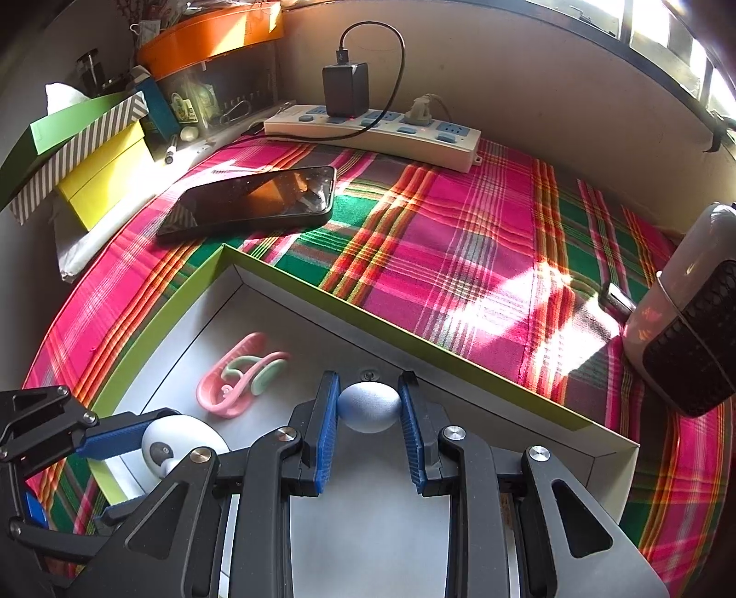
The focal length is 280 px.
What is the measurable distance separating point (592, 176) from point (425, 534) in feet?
1.414

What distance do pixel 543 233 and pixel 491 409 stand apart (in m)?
0.162

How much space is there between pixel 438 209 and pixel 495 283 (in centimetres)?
7.8

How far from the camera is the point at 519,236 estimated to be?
0.634 feet

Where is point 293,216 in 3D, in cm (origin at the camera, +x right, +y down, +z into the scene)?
(-5.2, -6.5, 19.1)

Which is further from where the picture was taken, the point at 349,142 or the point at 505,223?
the point at 349,142

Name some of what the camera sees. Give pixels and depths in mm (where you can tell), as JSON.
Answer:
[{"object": "lid", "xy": [414, 331]}, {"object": "pale blue-grey egg", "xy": [368, 409], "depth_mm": 101}, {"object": "small round button", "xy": [368, 374], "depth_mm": 127}, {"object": "small heater", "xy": [690, 312]}]

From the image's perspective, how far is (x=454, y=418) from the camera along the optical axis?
0.122 m

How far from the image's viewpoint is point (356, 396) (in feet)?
0.340

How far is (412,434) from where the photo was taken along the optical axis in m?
0.083

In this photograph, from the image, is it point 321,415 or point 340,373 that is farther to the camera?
point 340,373

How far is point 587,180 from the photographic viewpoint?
0.271 metres

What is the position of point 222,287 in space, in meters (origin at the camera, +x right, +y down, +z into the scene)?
(-0.085, -0.012, 0.153)

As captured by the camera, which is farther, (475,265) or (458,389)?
(475,265)

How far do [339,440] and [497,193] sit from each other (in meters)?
0.237

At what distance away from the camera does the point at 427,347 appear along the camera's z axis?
108 millimetres

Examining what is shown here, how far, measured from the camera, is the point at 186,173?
272 mm

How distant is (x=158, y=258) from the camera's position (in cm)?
19.0
